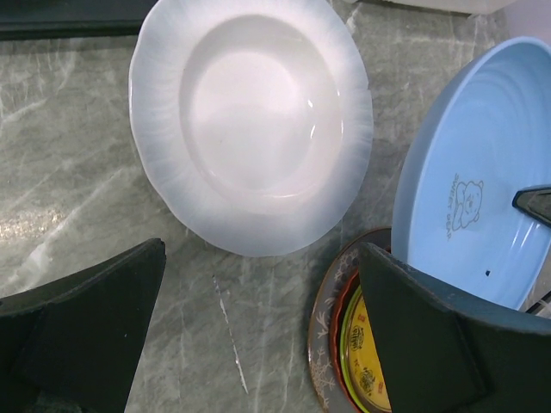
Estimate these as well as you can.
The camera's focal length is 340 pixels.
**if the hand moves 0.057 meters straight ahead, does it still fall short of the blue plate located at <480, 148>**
yes

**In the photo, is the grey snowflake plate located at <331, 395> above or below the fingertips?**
below

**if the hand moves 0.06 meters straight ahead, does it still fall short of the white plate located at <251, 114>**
yes

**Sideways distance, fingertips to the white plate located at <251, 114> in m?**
left 0.014

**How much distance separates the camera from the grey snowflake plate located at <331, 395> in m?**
0.298

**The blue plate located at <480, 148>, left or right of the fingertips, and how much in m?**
right 0.143

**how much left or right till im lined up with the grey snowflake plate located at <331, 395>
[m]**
right 0.058

